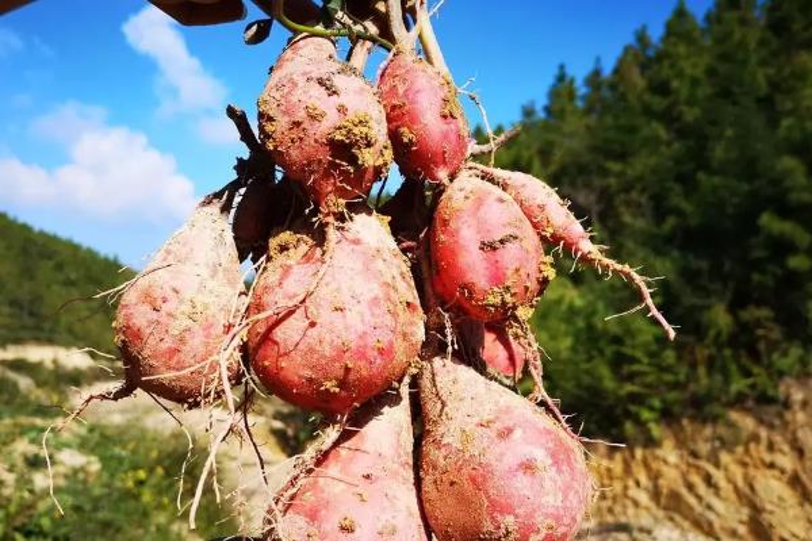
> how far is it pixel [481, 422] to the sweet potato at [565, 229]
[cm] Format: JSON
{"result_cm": 14.6}
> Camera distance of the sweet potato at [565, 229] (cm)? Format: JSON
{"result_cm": 68.5}
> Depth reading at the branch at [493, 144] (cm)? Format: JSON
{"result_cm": 68.7}
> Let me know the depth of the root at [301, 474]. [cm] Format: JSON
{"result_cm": 60.6}
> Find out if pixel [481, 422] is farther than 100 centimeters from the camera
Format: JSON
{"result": false}
